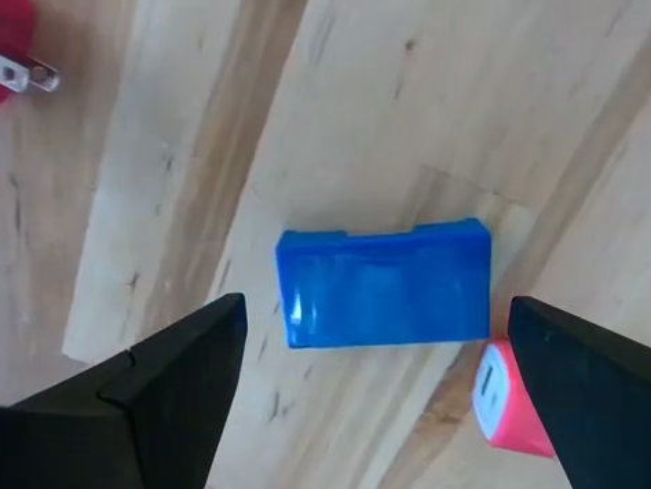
For the pink plug-like block near (512, 426) versus the small blue block near (390, 288) in the camera frame, the vertical direction is down.
For the small blue block near (390, 288) to get to the pink plug-like block near (512, 426), it must be dragged across the image to the right.
